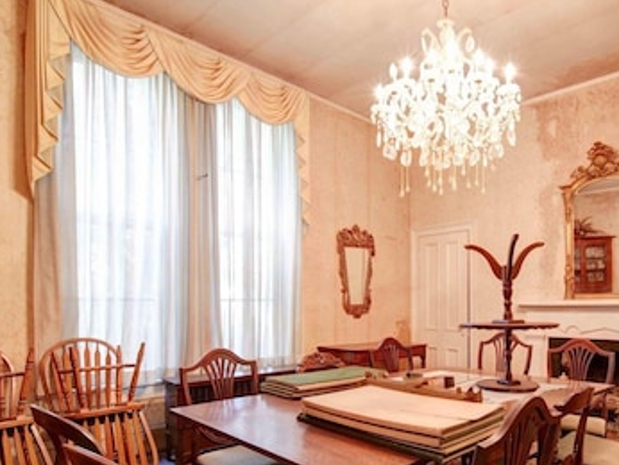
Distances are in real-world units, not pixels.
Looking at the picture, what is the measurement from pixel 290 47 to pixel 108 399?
303 centimetres

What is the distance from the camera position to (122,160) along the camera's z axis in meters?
3.65

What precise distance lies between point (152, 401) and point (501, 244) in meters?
3.59

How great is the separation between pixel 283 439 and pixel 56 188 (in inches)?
101

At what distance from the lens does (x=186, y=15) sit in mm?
3853

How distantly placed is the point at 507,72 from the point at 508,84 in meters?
0.09

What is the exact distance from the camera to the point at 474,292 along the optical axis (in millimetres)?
4899

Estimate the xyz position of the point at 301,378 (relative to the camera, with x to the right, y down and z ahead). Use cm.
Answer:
(-3, 67, 204)

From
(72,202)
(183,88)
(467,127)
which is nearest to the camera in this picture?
(467,127)

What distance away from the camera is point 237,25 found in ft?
12.9

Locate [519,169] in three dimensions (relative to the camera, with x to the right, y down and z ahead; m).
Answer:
(2.19, -0.63, 4.67)

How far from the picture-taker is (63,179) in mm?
3350

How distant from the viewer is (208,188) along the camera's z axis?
401cm

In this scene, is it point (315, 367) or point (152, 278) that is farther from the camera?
point (152, 278)

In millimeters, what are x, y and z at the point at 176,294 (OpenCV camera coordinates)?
(-990, 513, 3731)

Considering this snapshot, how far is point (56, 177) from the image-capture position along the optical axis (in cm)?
332

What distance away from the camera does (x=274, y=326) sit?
4.25 meters

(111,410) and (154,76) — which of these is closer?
(111,410)

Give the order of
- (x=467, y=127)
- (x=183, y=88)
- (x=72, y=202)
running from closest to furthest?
(x=467, y=127)
(x=72, y=202)
(x=183, y=88)

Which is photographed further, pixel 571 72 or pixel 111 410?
pixel 571 72

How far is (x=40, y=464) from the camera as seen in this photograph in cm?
281

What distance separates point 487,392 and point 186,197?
2774mm

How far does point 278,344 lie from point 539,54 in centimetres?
336
